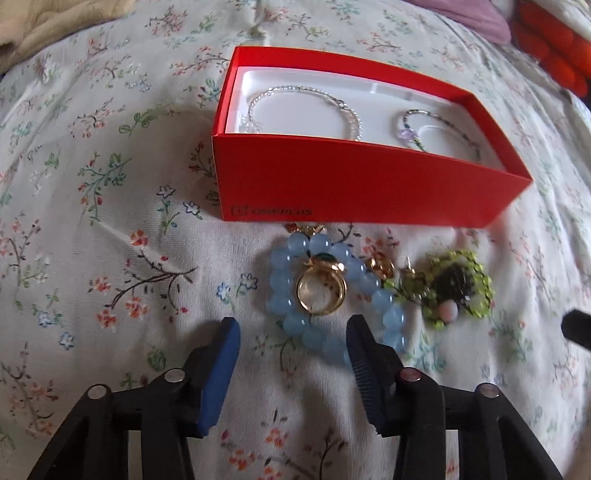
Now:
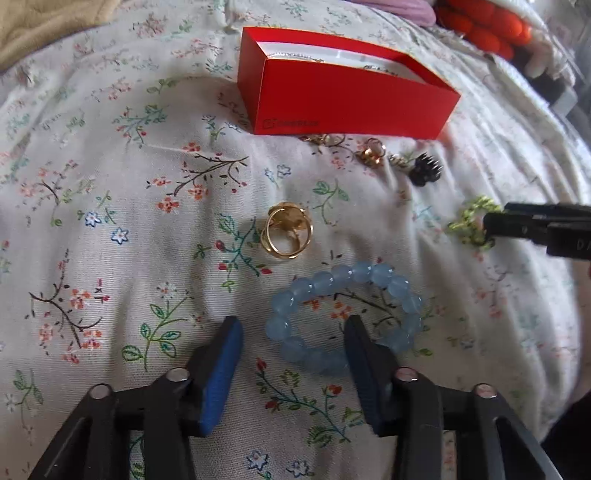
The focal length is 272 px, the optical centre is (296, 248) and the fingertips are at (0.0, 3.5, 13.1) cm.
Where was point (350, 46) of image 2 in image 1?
[394, 77]
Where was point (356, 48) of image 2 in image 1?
[402, 81]
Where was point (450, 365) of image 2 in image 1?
out of view
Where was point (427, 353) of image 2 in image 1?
out of view
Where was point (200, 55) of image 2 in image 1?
[200, 73]
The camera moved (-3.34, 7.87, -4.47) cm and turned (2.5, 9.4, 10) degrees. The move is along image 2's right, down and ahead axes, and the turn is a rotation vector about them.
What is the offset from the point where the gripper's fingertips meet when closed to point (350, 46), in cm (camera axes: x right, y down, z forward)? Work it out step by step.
Match in image 1: (394, 77)
Lens distortion: too large to triangulate
Depth by eye ≈ 20.6 cm
Right of the camera ≈ 5.3 cm
Down from the camera ≈ -19.6 cm
From the fingertips = (right, down, depth) − fingertips = (5.3, -19.6, 20.6) − (0.0, 3.5, 13.1) = (5.3, -23.1, 7.5) cm
If I closed now, would that point be between the fingertips? no
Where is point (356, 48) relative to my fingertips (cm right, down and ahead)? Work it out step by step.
Match in image 1: (402, 81)
Lens distortion: too large to triangulate
Depth by eye ≈ 20.9 cm
Right of the camera ≈ 5.9 cm
Down from the camera ≈ -19.6 cm
From the fingertips = (right, down, depth) − fingertips = (5.9, -19.6, 20.9) − (0.0, 3.5, 13.1) = (5.9, -23.1, 7.8) cm
If I closed now, would that point be between the fingertips? no
